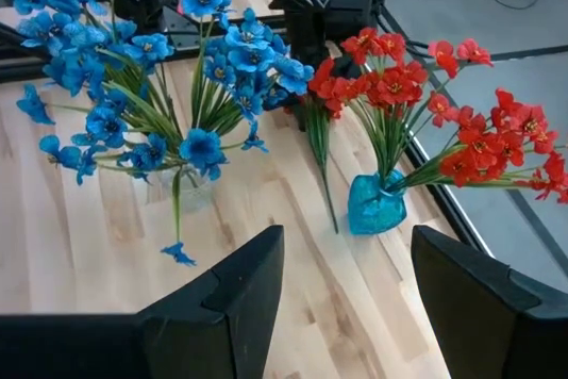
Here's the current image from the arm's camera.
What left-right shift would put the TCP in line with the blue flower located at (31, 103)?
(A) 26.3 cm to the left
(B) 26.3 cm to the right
A

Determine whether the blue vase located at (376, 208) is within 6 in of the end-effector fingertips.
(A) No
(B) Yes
A

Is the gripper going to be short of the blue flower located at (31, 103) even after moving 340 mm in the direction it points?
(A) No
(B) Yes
A

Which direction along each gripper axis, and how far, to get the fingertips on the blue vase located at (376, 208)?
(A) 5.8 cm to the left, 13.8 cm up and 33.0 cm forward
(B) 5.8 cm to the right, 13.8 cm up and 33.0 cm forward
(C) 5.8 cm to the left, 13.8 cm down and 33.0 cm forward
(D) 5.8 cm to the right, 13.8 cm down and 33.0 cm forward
D

